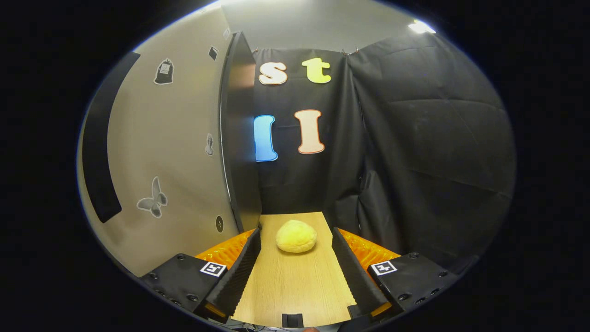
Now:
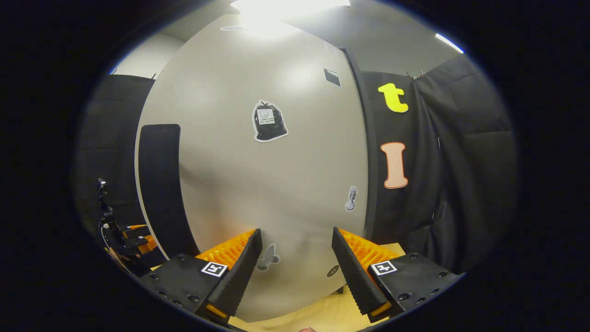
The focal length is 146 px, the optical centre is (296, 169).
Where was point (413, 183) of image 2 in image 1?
[333, 150]
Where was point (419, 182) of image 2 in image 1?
[340, 149]
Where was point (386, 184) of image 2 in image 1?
[300, 149]
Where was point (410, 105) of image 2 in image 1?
[333, 76]
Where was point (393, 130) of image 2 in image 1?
[311, 99]
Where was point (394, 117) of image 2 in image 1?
[313, 87]
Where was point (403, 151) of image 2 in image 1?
[319, 118]
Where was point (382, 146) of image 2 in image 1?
[296, 113]
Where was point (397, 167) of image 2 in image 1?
[312, 133]
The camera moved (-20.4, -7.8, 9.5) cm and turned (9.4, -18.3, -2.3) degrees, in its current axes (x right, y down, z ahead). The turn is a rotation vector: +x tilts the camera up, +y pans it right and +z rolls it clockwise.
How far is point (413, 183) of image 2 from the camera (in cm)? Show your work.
In image 1: (333, 150)
Lens distortion: too large to triangulate
Depth ≈ 63.0 cm
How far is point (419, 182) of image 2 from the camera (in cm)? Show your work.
In image 1: (340, 149)
Lens distortion: too large to triangulate
Depth ≈ 60.6 cm
